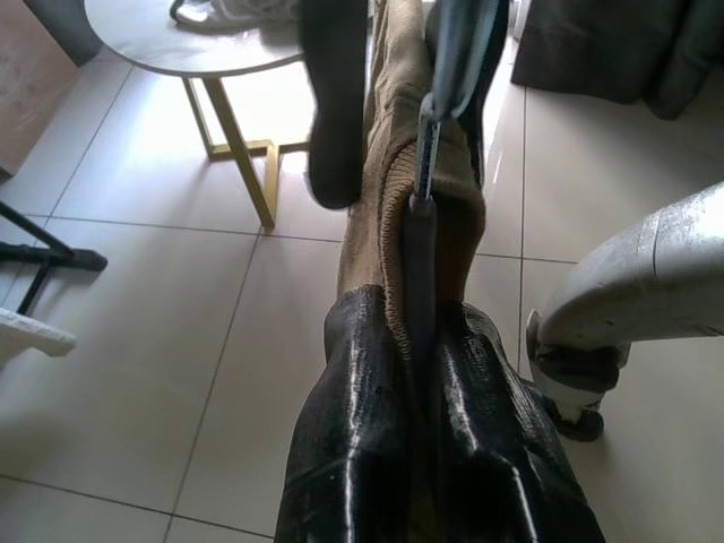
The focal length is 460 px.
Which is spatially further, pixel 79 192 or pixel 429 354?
pixel 79 192

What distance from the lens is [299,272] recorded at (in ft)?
3.124

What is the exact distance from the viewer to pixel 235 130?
0.834 meters

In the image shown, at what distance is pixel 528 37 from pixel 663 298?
97.6cm

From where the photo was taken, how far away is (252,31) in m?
0.633

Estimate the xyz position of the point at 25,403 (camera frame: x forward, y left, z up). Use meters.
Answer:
(0.904, 0.681, -0.263)

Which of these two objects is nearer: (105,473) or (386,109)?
(386,109)

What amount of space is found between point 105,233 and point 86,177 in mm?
215

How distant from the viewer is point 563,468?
60 mm

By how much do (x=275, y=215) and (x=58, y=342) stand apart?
48.1 centimetres

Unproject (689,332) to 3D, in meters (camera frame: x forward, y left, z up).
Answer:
(0.310, -0.224, -0.041)

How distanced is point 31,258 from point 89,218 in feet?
0.522

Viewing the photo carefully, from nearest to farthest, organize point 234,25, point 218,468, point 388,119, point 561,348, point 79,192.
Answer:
point 388,119, point 561,348, point 234,25, point 218,468, point 79,192

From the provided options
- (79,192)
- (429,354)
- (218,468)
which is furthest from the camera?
(79,192)

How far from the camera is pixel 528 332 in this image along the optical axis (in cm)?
50.3

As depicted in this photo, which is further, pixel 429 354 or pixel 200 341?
pixel 200 341

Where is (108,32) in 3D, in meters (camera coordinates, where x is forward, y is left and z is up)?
(0.676, 0.387, 0.362)

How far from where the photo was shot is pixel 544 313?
0.431 meters

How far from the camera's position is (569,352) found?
43.3 cm

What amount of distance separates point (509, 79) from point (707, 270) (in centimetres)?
101.5

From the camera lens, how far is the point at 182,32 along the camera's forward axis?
2.102 feet

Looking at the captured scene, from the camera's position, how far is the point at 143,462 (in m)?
0.833

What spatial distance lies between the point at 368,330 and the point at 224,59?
2.117 feet
